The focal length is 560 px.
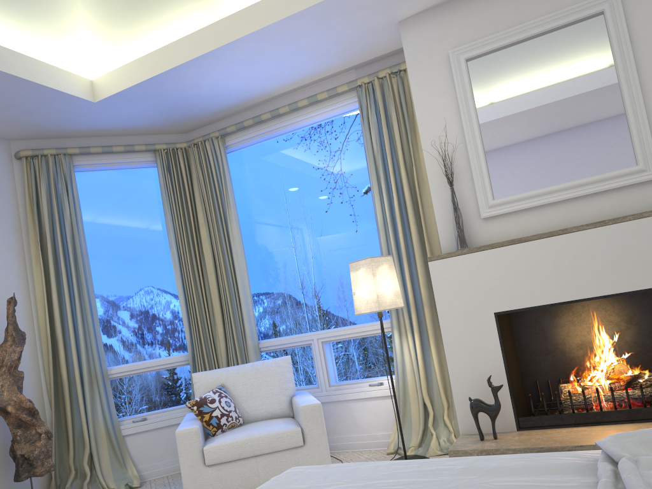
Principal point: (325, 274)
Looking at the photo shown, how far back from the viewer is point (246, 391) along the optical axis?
11.4ft

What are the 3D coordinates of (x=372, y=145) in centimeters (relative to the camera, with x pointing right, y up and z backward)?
(30, 83, -364)

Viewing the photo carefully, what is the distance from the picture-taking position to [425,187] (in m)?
3.50

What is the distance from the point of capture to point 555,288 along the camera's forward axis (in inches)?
110

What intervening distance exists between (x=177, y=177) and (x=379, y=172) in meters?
1.61

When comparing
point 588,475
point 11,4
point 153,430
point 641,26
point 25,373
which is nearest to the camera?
point 588,475

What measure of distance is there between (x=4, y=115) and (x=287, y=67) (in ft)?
5.93

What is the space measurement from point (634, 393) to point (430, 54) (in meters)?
2.08

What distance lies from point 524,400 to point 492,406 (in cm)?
58

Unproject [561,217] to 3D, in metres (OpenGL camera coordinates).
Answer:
(1.19, 0.29, -2.86)

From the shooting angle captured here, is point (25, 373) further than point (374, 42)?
Yes

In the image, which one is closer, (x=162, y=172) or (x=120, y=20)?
(x=120, y=20)

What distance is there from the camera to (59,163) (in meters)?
3.98

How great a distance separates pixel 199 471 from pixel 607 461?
7.78 ft

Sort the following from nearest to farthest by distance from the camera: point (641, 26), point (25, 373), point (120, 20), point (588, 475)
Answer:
point (588, 475) → point (641, 26) → point (120, 20) → point (25, 373)

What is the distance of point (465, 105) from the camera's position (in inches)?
120

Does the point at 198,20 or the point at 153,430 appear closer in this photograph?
the point at 198,20

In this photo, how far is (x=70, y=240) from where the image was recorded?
12.8 ft

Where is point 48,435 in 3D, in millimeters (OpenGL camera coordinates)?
(-1709, -993, -3475)

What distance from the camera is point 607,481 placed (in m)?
0.94

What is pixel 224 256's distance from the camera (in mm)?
4203

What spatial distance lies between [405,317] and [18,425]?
2.44m

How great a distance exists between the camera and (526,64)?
2921mm
